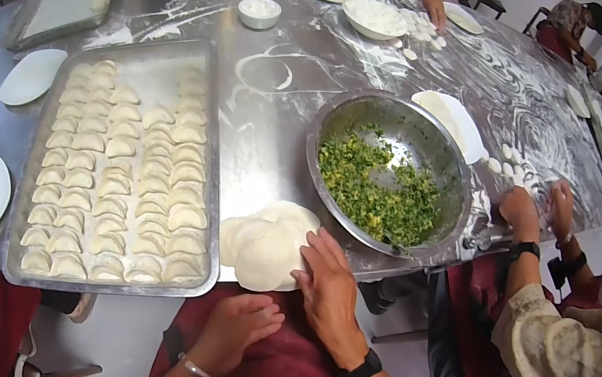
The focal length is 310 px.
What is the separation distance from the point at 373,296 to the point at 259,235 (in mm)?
751

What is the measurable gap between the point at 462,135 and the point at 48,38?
1059mm

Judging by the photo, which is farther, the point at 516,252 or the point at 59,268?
the point at 516,252

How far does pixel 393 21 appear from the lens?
0.714 m

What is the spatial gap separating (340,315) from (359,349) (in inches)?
2.07

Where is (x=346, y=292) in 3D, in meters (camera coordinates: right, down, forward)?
(0.059, 0.125, 0.370)

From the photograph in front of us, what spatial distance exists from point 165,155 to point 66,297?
2.443 feet

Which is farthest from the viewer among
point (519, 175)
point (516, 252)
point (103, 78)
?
point (519, 175)

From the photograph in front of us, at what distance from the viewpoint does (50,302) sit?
29.56 inches

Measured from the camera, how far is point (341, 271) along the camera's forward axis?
1.259 feet

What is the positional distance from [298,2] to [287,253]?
2.288 ft

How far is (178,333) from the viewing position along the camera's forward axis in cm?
44.7

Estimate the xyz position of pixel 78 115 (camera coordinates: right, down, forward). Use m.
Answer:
(-0.403, -0.142, 0.459)

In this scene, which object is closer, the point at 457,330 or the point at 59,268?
the point at 59,268

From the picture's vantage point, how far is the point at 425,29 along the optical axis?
0.831m

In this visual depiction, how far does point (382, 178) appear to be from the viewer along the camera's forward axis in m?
0.541

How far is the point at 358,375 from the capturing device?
33.8 cm

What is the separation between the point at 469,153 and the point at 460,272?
251mm

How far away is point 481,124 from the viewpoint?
0.698m

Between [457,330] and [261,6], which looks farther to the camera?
[261,6]

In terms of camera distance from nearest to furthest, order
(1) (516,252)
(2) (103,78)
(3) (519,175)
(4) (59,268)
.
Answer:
1. (4) (59,268)
2. (1) (516,252)
3. (2) (103,78)
4. (3) (519,175)

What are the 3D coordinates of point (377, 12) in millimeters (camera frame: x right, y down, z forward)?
(225, -456, 717)

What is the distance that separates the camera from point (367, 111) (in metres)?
0.545
